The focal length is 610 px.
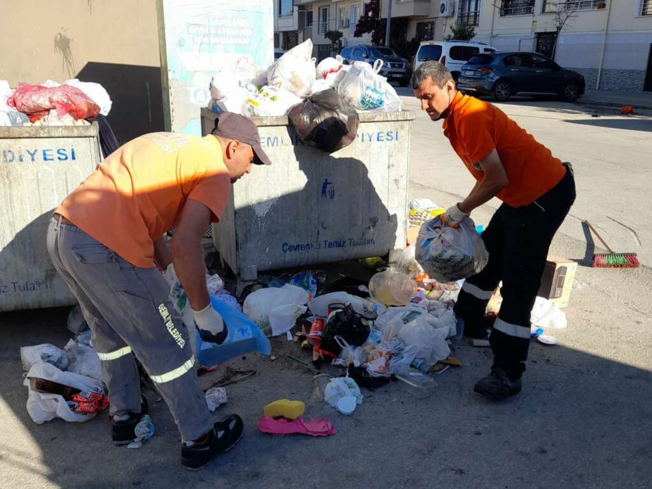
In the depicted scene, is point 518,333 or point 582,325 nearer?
point 518,333

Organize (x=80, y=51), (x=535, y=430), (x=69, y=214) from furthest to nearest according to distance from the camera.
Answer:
(x=80, y=51) → (x=535, y=430) → (x=69, y=214)

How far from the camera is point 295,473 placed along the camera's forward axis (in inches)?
109

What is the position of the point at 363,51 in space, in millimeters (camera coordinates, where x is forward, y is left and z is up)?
(28516, -1741, 9033)

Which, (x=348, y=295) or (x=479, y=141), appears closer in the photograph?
(x=479, y=141)

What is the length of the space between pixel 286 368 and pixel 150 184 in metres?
1.66

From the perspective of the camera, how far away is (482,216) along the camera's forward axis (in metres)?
6.74

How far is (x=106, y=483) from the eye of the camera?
269cm

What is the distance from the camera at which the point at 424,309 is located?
4.14 m

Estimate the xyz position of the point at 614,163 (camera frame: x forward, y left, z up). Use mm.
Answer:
(9602, -4545, 1278)

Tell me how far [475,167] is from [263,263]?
180 cm

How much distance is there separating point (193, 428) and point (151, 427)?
0.43m

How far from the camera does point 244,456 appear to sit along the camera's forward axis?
2875mm

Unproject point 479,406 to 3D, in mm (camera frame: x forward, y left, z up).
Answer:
(3314, -835, -880)

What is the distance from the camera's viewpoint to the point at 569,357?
386cm

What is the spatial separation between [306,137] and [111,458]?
2.40 metres

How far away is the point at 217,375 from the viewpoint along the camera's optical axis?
3.60 m

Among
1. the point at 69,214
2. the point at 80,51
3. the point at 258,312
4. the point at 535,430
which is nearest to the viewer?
the point at 69,214

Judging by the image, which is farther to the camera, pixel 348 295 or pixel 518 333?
pixel 348 295

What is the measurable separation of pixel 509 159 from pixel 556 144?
8900mm

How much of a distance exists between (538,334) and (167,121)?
14.4 ft

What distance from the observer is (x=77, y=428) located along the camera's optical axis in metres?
3.09

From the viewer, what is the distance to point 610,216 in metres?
6.73
